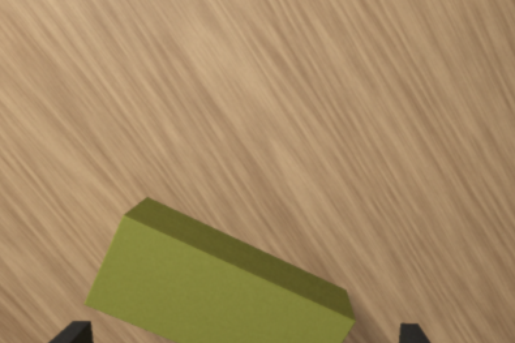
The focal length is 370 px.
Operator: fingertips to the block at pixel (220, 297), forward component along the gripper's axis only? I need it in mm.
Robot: 57 millimeters more.
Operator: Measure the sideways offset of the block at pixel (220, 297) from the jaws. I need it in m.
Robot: Maybe 0.021 meters to the left.
